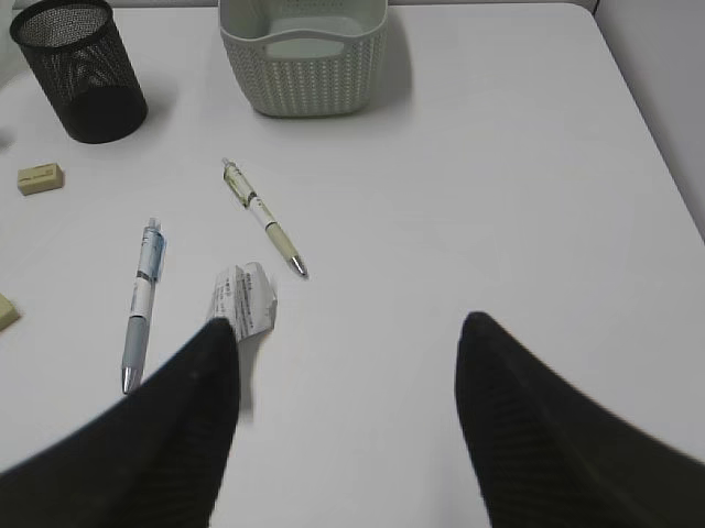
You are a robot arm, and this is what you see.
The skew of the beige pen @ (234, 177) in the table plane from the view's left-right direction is 57 degrees.
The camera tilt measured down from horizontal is 55 degrees.
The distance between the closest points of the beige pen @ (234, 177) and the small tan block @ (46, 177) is 0.137 m.
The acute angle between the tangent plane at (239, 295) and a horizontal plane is 71 degrees.
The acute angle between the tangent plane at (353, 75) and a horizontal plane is 81 degrees.
